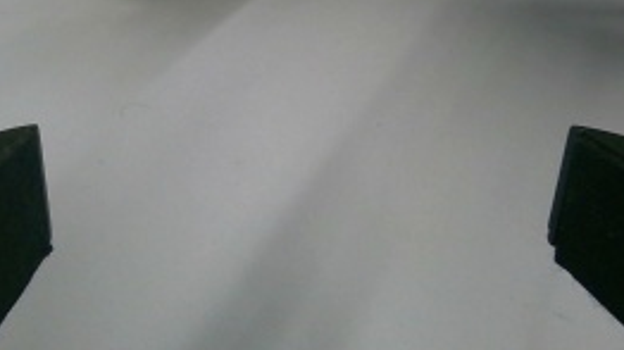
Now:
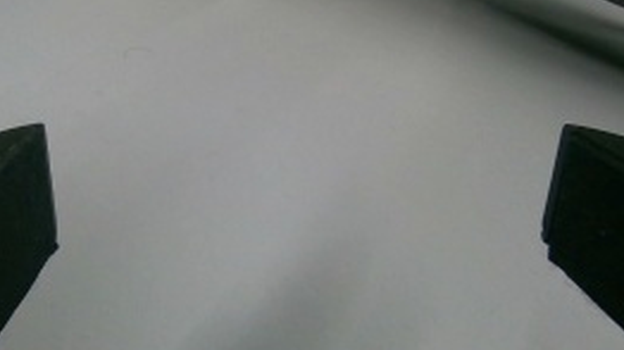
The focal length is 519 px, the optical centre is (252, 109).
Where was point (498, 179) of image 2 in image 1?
[493, 207]
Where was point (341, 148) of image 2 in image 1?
[337, 193]
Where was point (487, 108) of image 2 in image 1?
[482, 126]
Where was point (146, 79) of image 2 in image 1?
[142, 139]
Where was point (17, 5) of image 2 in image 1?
[9, 69]
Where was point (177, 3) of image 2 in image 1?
[167, 44]
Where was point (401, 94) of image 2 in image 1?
[396, 121]
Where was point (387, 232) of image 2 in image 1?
[383, 280]
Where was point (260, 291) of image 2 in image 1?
out of view
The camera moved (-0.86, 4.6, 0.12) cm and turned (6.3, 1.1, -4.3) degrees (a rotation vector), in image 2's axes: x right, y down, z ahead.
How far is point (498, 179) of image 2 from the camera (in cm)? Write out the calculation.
Same point in image 1: (493, 207)
Lens distortion: small
Without the rotation = (493, 207) rotated by (-6.3, -1.1, 4.3) degrees = (478, 284)
Parallax in y = 284 − 179 = 105 px
Pixels from centre = 284 − 109 = 175 px
Depth = (focal length × move down − pixels from centre × move ahead) / parallax = (519 × 4.6 − 175 × 0.12) / 105 = (2387.4 − 21) / 105 = 2366.4 / 105 = 22.5 cm
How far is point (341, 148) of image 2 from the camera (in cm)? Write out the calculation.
Same point in image 1: (337, 193)
Lens distortion: small
Without the rotation = (337, 193) rotated by (-6.3, -1.1, 4.3) degrees = (320, 258)
Parallax in y = 258 − 148 = 110 px
Pixels from centre = 258 − 109 = 149 px
Depth = (focal length × move down − pixels from centre × move ahead) / parallax = (519 × 4.6 − 149 × 0.12) / 110 = (2387.4 − 17.88) / 110 = 2369.52 / 110 = 21.5 cm
